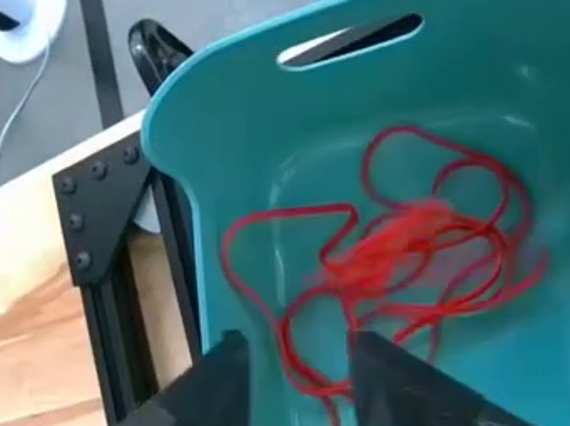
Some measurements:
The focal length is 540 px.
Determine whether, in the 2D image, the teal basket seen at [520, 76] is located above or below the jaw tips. The teal basket seen at [520, 76] appears above the jaw tips in the 2D image.
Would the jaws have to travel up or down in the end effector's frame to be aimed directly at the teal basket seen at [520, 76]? Shift up.
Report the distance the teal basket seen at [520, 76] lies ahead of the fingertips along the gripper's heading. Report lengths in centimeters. 9.5 cm ahead.
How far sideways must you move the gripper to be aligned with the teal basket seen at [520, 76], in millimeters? Just about 80 mm to the right.
